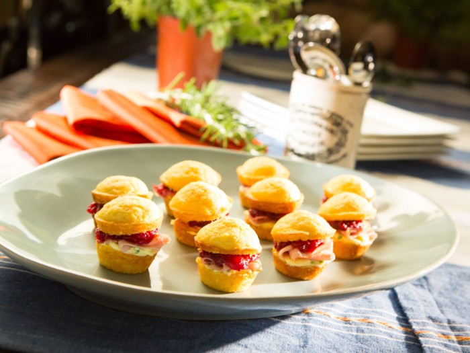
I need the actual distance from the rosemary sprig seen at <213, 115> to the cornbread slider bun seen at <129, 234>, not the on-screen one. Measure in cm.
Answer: 28.9 cm.
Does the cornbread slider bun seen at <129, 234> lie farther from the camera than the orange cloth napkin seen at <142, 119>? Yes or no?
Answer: No.
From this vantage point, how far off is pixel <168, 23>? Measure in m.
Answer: 1.064 m.
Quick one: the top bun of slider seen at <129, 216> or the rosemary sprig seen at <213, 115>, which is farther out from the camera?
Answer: The rosemary sprig.
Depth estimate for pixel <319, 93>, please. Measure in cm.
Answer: 85.3 cm.
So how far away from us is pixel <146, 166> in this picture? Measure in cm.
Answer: 84.1 cm.
